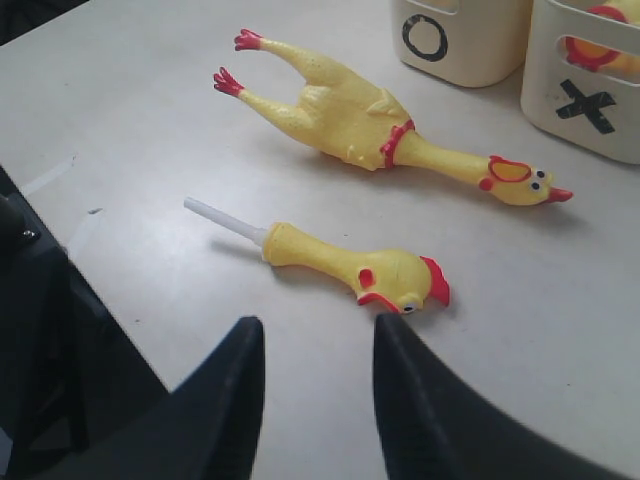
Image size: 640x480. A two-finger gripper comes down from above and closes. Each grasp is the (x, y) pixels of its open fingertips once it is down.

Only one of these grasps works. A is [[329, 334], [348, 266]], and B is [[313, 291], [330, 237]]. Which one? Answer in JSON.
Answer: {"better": "B", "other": "finger_hits_object"}

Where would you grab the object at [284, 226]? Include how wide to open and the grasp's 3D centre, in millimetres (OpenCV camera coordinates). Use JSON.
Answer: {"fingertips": [[299, 285], [321, 233]], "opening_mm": 59, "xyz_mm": [-7, 36, 448]}

